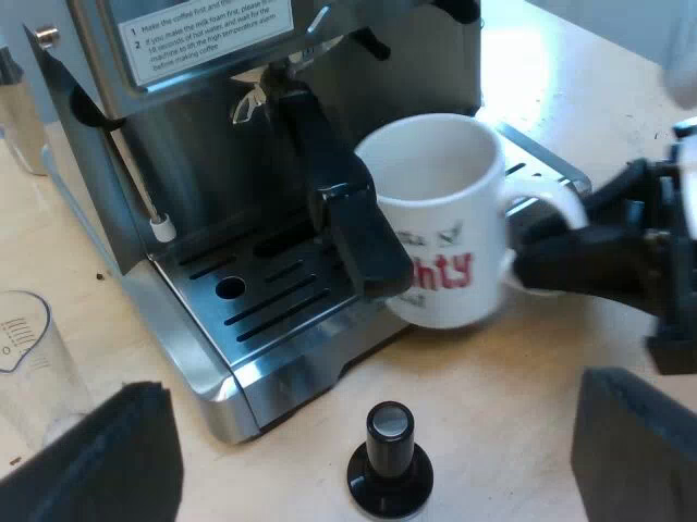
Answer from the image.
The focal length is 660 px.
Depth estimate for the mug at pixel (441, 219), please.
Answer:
Roughly 323 millimetres
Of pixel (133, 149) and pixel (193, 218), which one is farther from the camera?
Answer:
Pixel (193, 218)
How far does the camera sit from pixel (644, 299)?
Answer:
Roughly 305 millimetres
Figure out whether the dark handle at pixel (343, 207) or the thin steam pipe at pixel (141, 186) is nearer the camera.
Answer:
The dark handle
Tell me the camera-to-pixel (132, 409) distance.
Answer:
Roughly 102 millimetres
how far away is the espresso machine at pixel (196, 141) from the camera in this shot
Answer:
Roughly 395 millimetres
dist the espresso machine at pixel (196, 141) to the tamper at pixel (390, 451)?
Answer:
Roughly 212 millimetres
